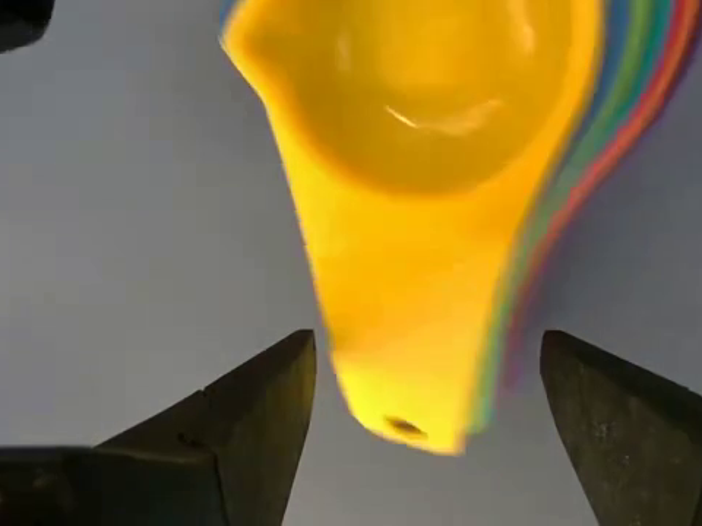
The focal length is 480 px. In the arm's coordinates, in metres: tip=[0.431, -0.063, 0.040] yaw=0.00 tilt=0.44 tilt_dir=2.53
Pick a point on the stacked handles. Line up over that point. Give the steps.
Stacked handles: at (413, 351)
Spot straight below the gripper: (442, 339)
Gap right in the image ≈ -0.007 m
Gap up in the image ≈ -0.003 m
Image right, in the arm's axes = (cos(yaw), sin(yaw)) = (cos(0.00), sin(0.00)) = (1.000, 0.000)
Image up, in the arm's axes = (-sin(yaw), cos(yaw)) = (0.000, 1.000)
Move = gap right × image right + gap up × image up = -0.007 × (1.000, 0.000) + (-0.003) × (0.000, 1.000) = (-0.007, -0.003) m
Goal = tip + move = (0.431, -0.063) + (-0.007, -0.003) = (0.424, -0.066) m
Distance to move = √((-0.007)² + (-0.003)²) = 0.008 m
Lined up already (within 0.02 m)? 0.008 < 0.02, so yes
